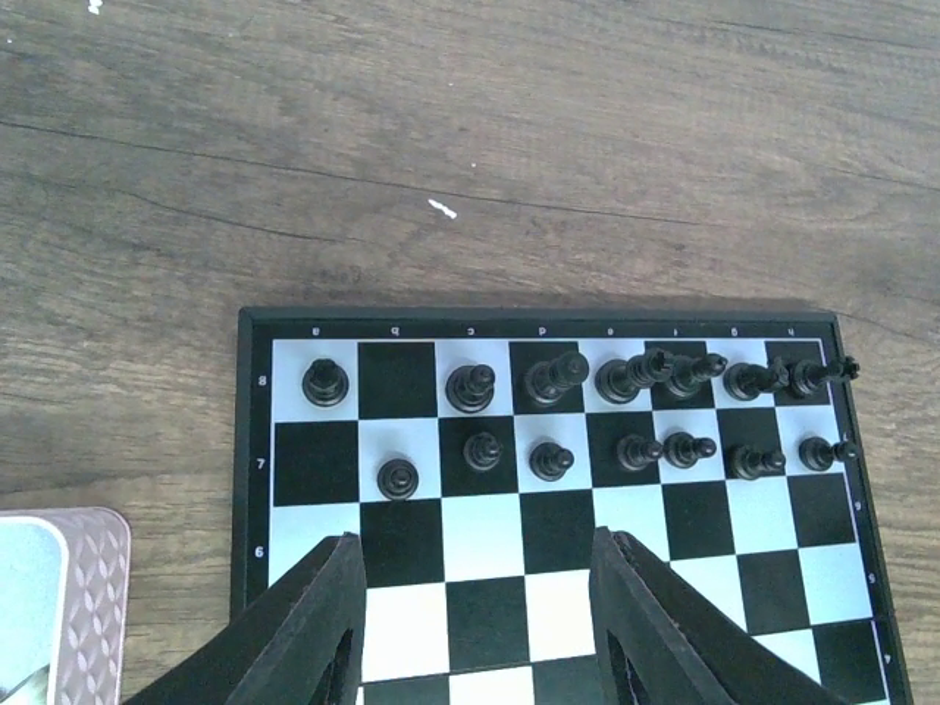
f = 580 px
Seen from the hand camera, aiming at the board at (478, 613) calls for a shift down.
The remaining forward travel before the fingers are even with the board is nine centimetres.
